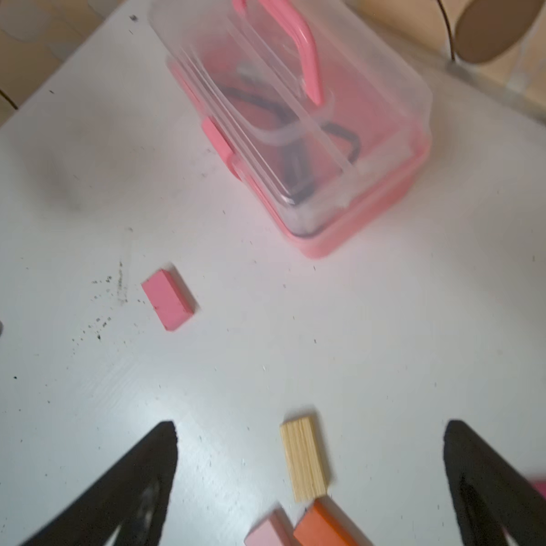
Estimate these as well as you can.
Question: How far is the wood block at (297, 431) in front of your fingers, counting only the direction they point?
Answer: 0.133 m.

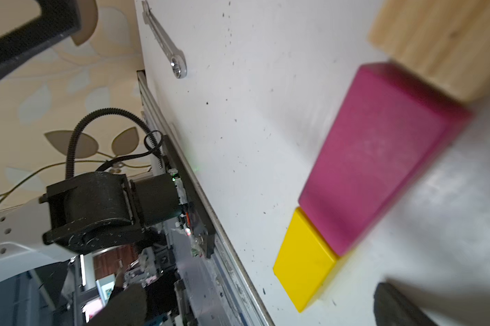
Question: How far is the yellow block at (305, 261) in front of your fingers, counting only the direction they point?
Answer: 0.016 m.

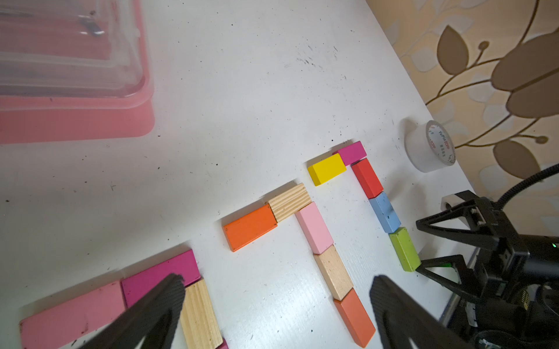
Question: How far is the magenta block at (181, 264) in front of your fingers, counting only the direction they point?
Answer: 0.070 m.

